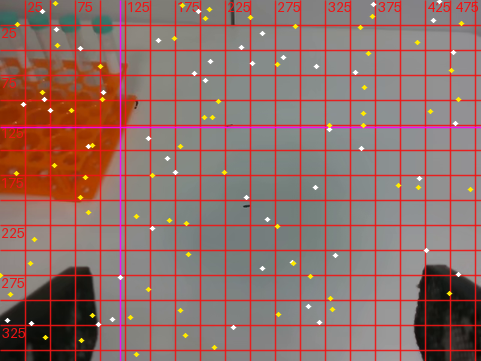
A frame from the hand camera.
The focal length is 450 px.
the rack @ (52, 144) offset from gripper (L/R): Left 189 mm
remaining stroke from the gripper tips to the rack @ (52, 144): 338 mm
